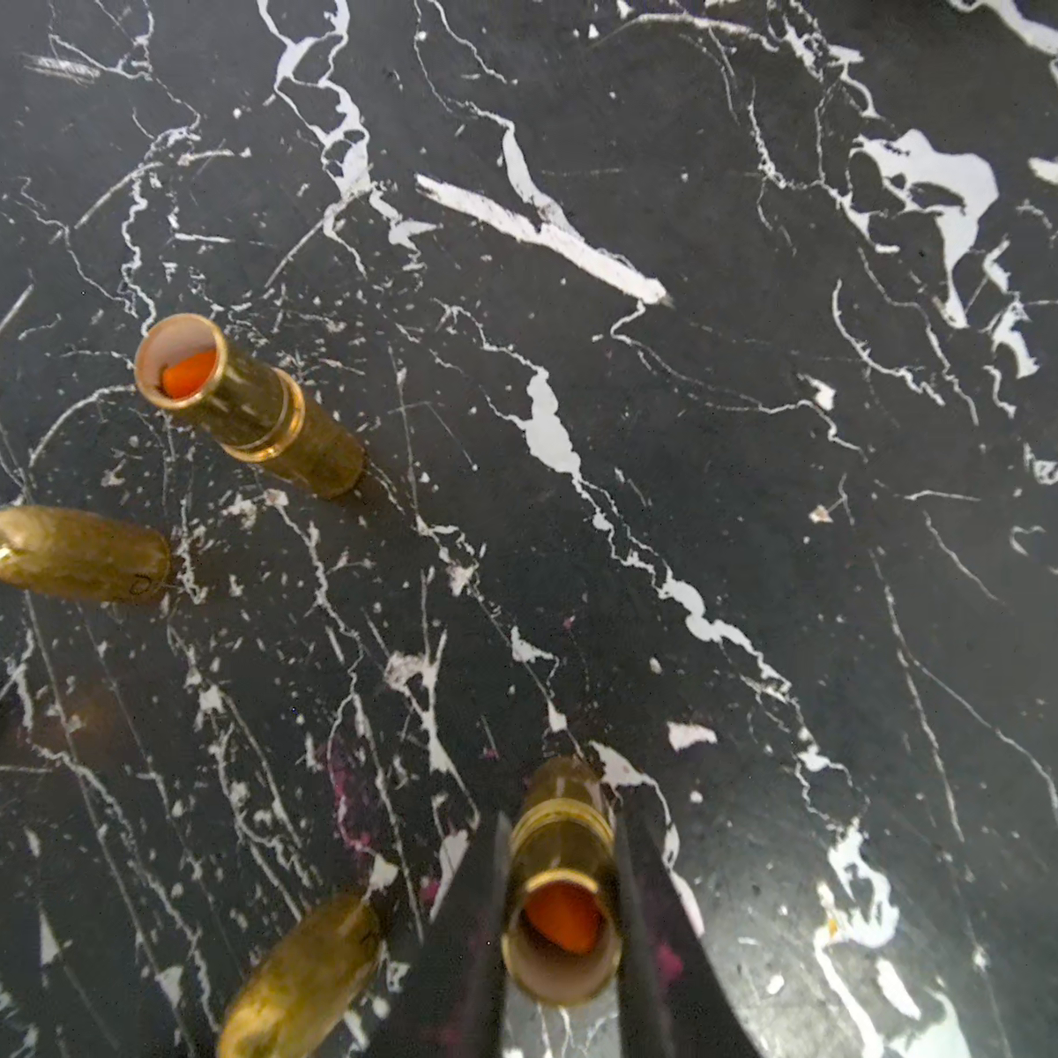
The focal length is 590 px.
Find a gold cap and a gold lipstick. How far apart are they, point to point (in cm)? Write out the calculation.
Gold cap: at (304, 980), depth ≈ 11.2 cm
Gold lipstick: at (560, 923), depth ≈ 8.1 cm
Offset across the image ≈ 5.8 cm
Depth offset = 11.2 − 8.1 = 3.1 cm
Distance = √(offset across the image² + depth offset²) = √(5.8² + 3.1²) = 6.6 cm
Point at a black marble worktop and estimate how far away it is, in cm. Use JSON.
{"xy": [935, 548], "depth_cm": 14.2}
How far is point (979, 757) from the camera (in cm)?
13.3
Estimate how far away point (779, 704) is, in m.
0.137
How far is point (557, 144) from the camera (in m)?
0.170
